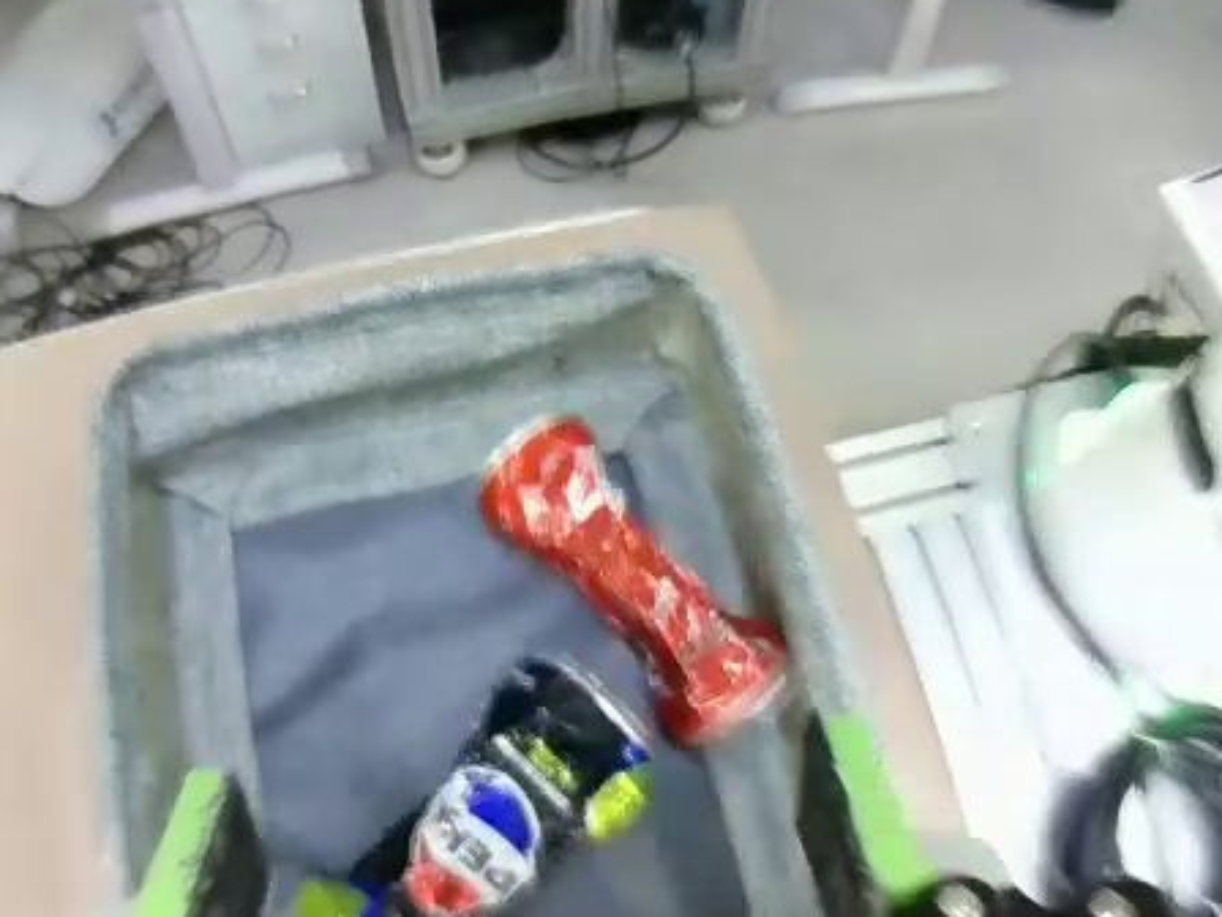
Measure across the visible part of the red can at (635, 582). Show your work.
Actual size ≈ 12.6 cm
Edge pixels: (510, 438), (750, 714)
Apparent size = √((750 − 510)² + (714 − 438)²) = 366 px
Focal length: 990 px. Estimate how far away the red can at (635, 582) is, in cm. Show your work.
Depth = focal length × actual size / apparent size = 990 × 12.6 / 366 = 34.1 cm
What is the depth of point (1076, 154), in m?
1.493
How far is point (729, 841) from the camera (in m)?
0.328
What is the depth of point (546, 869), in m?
0.327
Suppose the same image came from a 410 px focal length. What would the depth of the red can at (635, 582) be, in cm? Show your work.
Depth = focal length × actual size / apparent size = 410 × 12.6 / 366 = 14.1 cm
